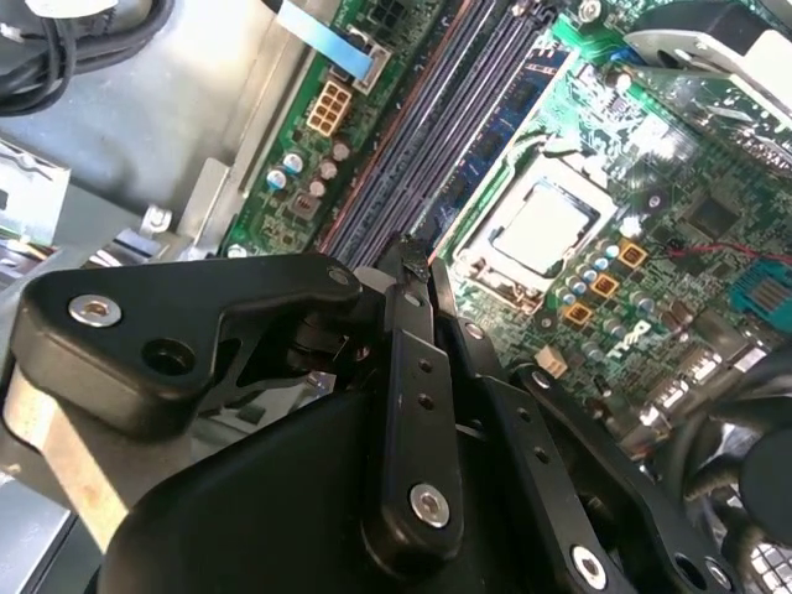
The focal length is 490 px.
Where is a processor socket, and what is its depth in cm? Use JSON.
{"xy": [541, 225], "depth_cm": 21.8}
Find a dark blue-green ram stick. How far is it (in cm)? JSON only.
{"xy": [500, 130], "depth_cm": 19.9}
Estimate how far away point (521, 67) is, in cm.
18.7
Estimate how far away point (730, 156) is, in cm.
21.0
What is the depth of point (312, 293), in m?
0.101
